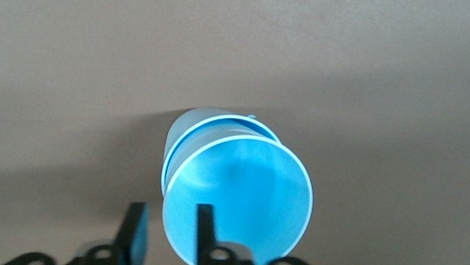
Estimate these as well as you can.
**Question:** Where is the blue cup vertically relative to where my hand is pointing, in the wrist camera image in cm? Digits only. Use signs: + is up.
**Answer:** 0.1

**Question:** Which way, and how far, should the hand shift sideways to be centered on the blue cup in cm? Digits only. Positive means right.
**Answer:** 3.4

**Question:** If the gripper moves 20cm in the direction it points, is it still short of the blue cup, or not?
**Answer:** no

